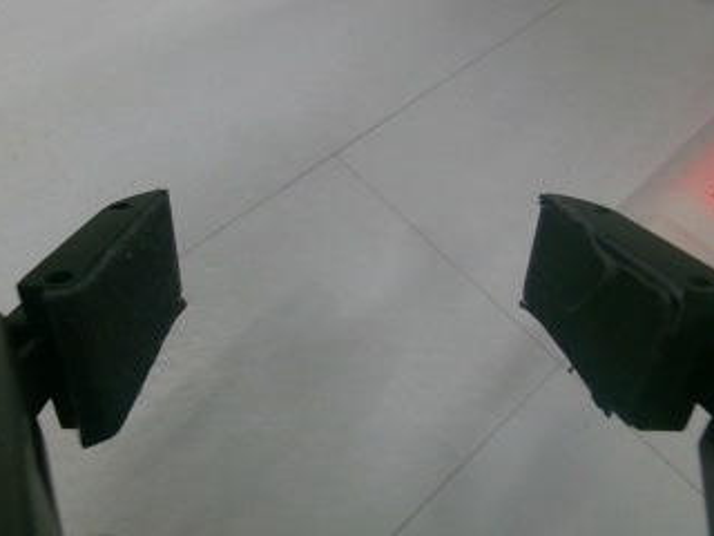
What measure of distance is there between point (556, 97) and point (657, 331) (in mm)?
129

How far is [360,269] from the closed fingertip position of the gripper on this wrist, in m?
0.035

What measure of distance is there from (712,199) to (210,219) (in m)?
0.144

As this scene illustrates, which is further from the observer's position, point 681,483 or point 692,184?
point 692,184

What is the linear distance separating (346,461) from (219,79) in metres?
0.137

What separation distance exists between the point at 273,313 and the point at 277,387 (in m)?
0.021

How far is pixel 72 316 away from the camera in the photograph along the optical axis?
2.67 inches

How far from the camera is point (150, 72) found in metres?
0.173

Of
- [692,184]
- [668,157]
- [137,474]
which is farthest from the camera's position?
[668,157]

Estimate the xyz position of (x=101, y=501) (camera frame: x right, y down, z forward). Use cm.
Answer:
(-6.0, 5.5, 10.9)

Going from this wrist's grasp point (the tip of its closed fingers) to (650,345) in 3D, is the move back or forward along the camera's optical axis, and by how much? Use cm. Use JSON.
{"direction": "back", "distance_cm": 3.4}

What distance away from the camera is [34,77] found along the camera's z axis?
0.169 metres

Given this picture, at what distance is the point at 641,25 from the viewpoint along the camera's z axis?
0.646 ft

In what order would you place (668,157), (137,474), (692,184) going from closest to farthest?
(137,474)
(692,184)
(668,157)

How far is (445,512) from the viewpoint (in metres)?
0.115

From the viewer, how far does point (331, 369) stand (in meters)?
0.128

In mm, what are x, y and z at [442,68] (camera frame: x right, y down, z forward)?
(31, -74, 182)

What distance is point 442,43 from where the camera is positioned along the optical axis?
0.614 ft

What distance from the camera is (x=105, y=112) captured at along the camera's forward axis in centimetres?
16.4

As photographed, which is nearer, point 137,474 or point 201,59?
point 137,474

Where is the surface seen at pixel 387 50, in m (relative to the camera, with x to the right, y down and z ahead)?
(0.011, -0.082, 0.184)

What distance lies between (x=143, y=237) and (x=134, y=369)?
0.95 inches

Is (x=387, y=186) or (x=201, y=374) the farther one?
(x=387, y=186)

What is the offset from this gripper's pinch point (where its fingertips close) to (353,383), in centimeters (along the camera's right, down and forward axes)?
(0.2, 3.5, 1.9)

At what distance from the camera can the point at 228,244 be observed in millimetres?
143

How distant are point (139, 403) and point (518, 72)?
0.168 meters

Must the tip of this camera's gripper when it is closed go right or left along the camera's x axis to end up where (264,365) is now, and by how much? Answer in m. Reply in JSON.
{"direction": "left", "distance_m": 0.021}
